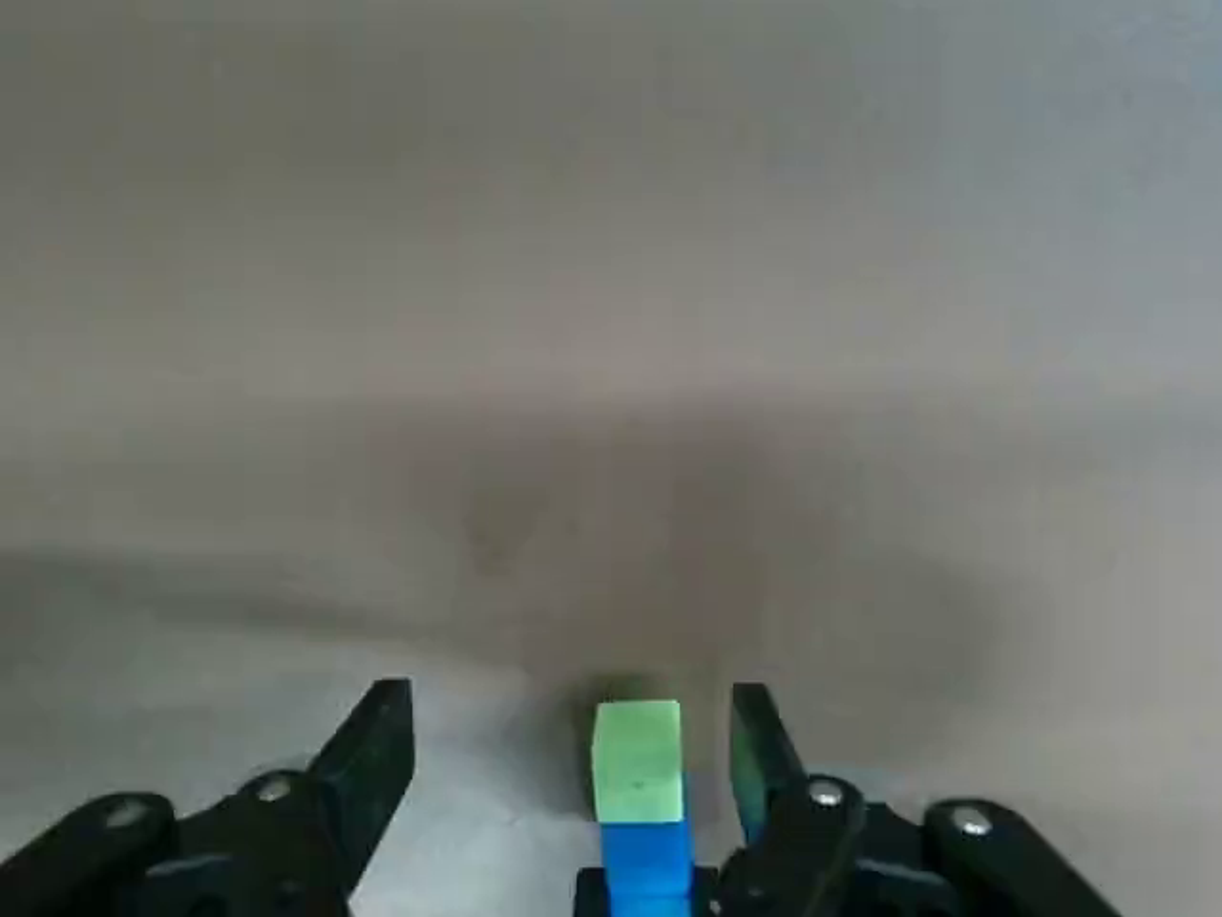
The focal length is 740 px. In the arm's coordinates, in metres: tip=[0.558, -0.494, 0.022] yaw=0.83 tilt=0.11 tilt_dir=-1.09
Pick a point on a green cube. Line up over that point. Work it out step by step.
Green cube: pixel (634, 759)
Going straight down, the gripper lands at: (583, 664)
Error right in the picture: about 0.012 m
Error up in the picture: about -0.009 m
Picture right, in the arm's axes = (cos(yaw), sin(yaw)) = (cos(0.83), sin(0.83)) = (0.675, 0.738)
Picture up, in the arm's axes = (-sin(yaw), cos(yaw)) = (-0.738, 0.675)
Move = error right * picture right + error up * picture up = 0.012 * (0.675, 0.738) + (-0.009) * (-0.738, 0.675) = (0.015, 0.003) m
Target = tip + move = (0.558, -0.494) + (0.015, 0.003) = (0.573, -0.491) m
Distance to move = sqrt(0.015^2 + 0.003^2) = 0.015 m
Already lined up (within 0.02 m)? 0.015 < 0.02, so yes
